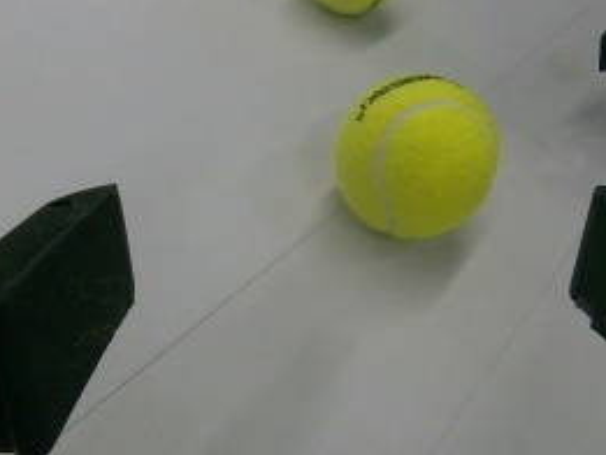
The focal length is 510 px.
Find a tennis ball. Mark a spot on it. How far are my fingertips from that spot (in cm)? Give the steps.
Where the fingertips would meet: at (342, 231), depth ≈ 10.8 cm
Tennis ball: at (416, 135), depth ≈ 17.9 cm
Forward = object depth - fingertip depth = 17.9 - 10.8 = 7.1 cm
Right of the fingertips ≈ 3.0 cm
Down from the fingertips ≈ -3.7 cm
Total distance = √(forward² + right² + down²) = √(7.1² + 3.0² + (-3.7)²) = 8.5 cm
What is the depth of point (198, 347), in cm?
17.9
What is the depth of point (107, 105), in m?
0.236
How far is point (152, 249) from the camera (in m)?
0.198
